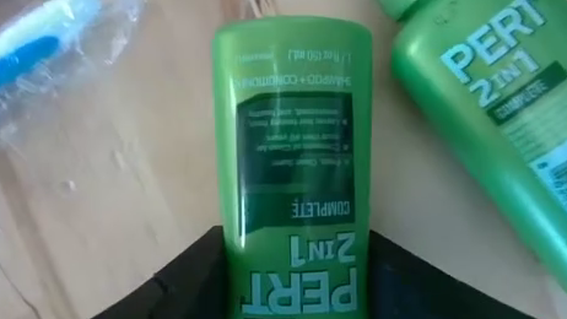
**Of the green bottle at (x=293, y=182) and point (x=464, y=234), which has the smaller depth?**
green bottle at (x=293, y=182)

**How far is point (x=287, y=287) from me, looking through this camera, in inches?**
3.2

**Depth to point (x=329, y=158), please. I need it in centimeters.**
8.4

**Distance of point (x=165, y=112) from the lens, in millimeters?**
105

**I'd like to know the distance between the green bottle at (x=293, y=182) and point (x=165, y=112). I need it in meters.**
0.044

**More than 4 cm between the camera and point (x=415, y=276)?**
yep

